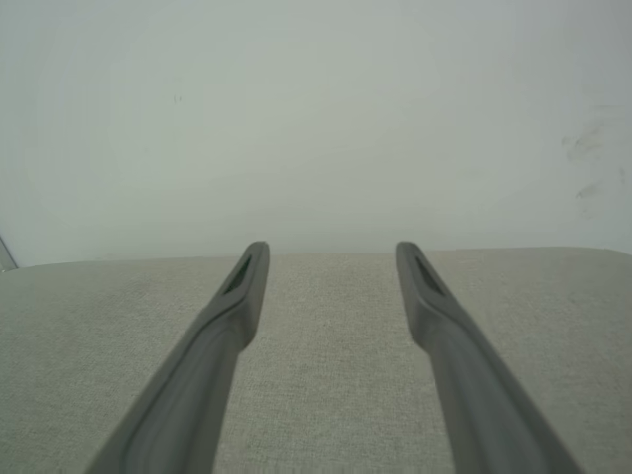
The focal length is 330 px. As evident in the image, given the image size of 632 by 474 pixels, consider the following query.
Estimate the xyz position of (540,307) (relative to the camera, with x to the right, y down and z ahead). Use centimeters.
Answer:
(22.8, 7.1, 31.6)

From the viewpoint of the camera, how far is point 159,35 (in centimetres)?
58.2

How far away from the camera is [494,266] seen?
1.311 ft

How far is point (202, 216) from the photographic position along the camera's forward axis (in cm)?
71.7

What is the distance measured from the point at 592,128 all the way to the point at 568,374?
18.96 inches

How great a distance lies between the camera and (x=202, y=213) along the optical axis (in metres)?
0.714

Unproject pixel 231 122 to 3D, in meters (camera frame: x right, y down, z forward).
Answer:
(-0.162, -0.219, 0.621)

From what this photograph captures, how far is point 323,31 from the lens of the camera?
53.2 centimetres

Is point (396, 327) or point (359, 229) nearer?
point (396, 327)

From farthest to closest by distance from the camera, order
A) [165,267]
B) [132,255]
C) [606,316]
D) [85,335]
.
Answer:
[132,255] > [165,267] > [85,335] > [606,316]

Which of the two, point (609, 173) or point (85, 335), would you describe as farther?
point (609, 173)

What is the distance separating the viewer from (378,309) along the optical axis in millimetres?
342

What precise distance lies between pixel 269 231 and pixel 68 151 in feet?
1.581

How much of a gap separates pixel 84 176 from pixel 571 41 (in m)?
0.978

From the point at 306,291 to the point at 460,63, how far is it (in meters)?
0.449

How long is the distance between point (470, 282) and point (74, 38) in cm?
81.3

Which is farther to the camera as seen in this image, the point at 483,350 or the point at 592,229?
the point at 592,229

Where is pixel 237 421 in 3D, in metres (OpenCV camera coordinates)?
(-0.059, 0.138, 0.243)

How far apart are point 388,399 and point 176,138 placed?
621 mm

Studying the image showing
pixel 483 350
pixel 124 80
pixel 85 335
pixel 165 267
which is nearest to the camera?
pixel 483 350

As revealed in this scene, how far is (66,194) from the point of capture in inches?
30.26

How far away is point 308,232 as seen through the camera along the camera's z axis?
0.686 m

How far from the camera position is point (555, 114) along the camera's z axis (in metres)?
0.516
